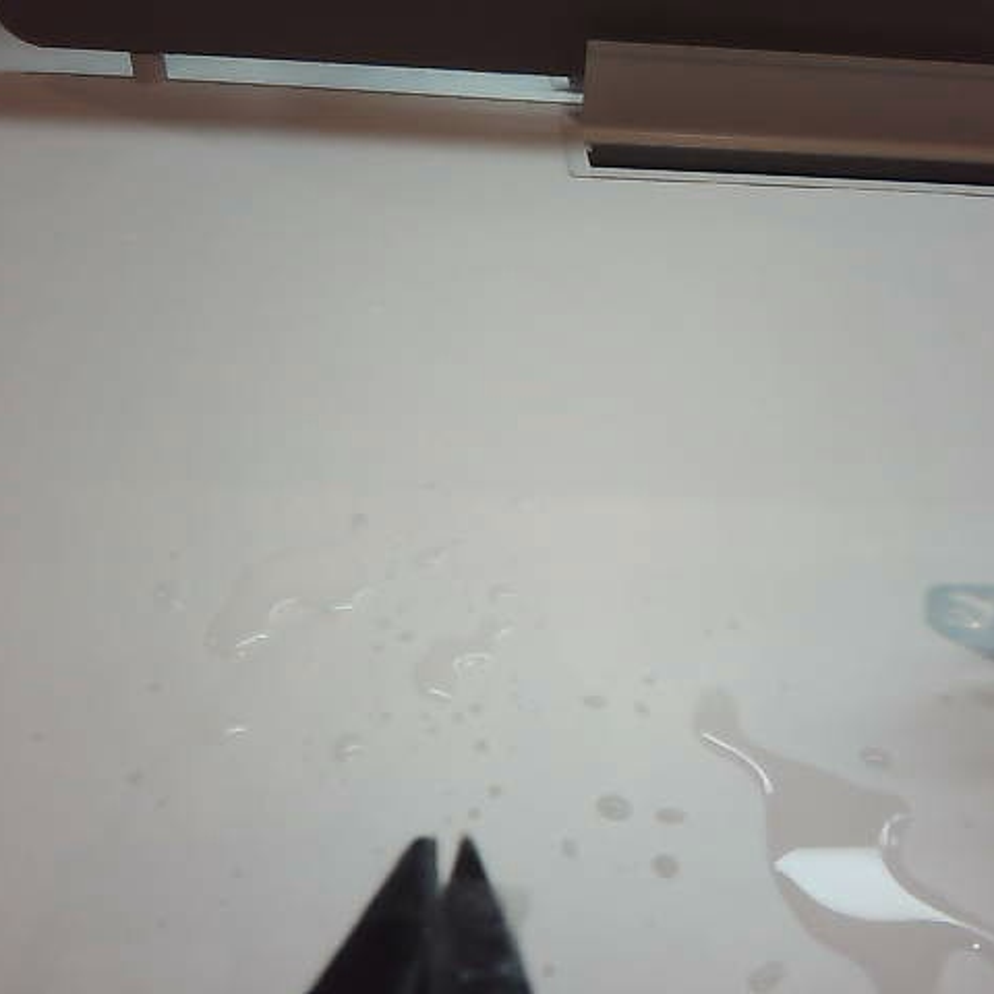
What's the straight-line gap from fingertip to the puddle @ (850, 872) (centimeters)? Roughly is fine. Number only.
17
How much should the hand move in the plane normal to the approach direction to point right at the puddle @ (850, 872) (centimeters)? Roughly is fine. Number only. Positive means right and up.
(8, -11)
